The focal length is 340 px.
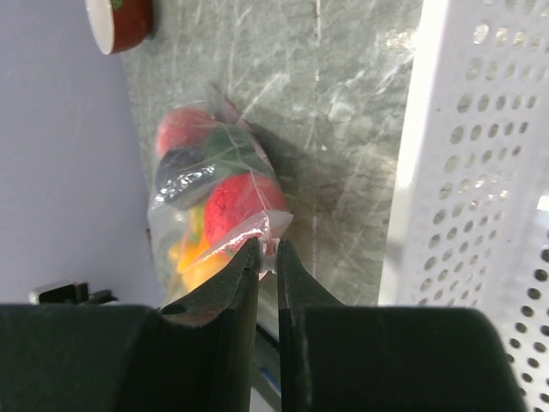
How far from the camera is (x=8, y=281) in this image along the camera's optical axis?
2.049 ft

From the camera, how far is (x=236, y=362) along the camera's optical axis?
0.08m

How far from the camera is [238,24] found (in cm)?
32.1

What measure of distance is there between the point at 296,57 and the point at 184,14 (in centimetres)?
20.5

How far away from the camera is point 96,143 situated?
65.6cm

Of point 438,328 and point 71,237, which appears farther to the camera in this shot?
point 71,237

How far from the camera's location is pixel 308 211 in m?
0.32

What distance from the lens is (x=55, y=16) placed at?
564 millimetres

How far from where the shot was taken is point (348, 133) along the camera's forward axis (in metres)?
0.25

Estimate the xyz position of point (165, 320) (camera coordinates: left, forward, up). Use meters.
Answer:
(0.014, 0.042, -0.014)

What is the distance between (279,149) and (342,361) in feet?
0.99

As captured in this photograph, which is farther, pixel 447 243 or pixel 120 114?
pixel 120 114

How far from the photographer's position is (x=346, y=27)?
0.754 feet

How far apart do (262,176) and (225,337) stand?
217 millimetres

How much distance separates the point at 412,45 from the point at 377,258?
0.497ft

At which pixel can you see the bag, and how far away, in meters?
[215, 190], 0.283 meters

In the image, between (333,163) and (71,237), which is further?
(71,237)

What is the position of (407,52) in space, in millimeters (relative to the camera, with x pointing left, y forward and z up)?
(-76, 202, 91)
